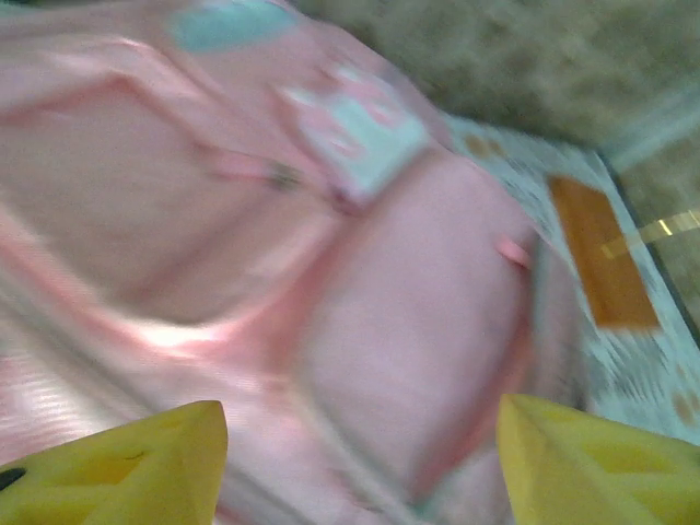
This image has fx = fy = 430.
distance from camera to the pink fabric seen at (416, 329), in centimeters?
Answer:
22 cm
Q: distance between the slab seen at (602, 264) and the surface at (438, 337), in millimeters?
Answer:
405 mm
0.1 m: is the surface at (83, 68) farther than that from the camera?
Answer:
Yep
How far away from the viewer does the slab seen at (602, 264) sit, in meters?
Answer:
0.53 m
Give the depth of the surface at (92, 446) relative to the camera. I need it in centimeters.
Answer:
7 cm
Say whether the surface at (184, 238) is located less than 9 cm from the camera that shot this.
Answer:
Nope
